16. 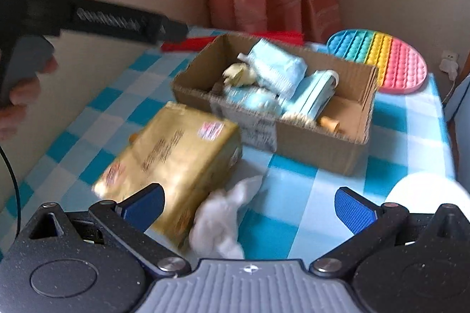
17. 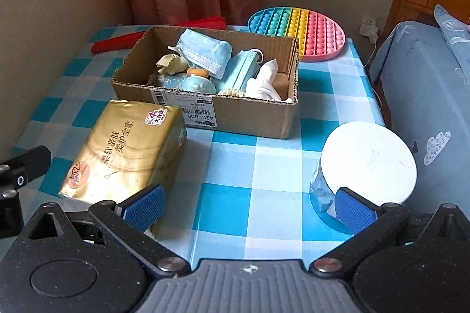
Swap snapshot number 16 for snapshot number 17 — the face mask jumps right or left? left
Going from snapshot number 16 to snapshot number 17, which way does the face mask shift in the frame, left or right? left
